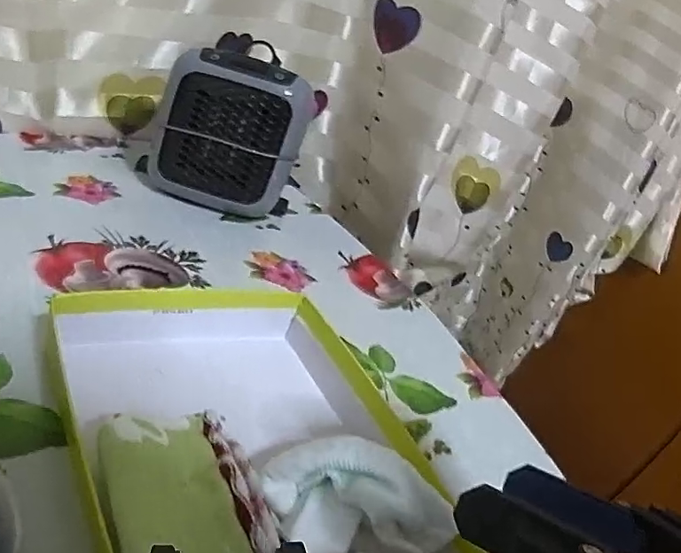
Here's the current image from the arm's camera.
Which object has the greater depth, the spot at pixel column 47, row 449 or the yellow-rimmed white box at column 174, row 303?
The yellow-rimmed white box at column 174, row 303
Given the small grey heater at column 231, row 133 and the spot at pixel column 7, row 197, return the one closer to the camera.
The spot at pixel column 7, row 197
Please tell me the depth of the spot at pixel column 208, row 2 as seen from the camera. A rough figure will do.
0.49 m
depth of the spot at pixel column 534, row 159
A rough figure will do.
0.87 m
